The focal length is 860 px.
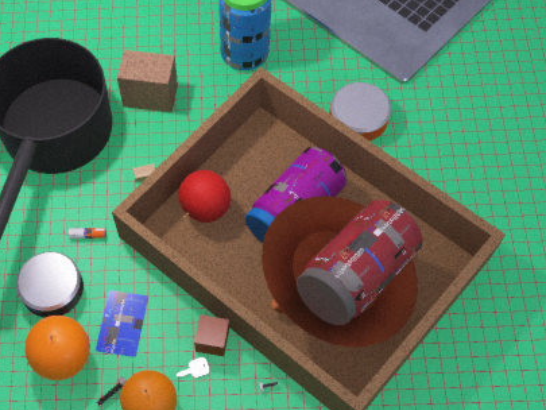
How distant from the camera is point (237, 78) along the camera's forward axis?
1.293 meters

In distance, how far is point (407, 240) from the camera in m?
1.047

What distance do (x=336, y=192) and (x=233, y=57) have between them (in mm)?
270

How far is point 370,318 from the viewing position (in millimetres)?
1073

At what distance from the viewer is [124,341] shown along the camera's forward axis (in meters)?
1.095

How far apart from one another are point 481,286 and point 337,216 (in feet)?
0.694

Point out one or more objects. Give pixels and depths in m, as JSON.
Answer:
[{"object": "can", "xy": [361, 108], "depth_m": 1.233}, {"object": "card", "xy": [122, 324], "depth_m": 1.106}, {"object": "jar", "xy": [359, 262], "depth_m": 1.006}]

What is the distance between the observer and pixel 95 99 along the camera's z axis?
126.5 cm

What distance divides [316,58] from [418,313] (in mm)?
425

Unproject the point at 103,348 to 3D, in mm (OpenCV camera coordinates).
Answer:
(-220, 186, 1090)

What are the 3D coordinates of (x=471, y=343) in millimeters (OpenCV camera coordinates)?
(252, 177, 1115)

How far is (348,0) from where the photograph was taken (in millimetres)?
1352

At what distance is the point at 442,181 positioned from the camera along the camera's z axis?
1223 millimetres

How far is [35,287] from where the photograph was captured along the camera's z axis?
1.089m
